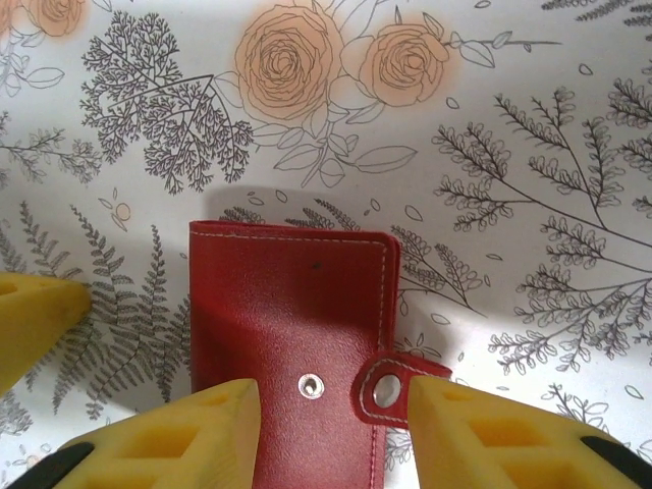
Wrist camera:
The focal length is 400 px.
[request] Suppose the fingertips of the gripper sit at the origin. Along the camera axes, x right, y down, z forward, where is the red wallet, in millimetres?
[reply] (-13, -16, 35)
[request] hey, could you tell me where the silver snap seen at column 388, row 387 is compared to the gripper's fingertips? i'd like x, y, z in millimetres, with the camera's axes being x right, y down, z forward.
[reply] (17, 9, 31)
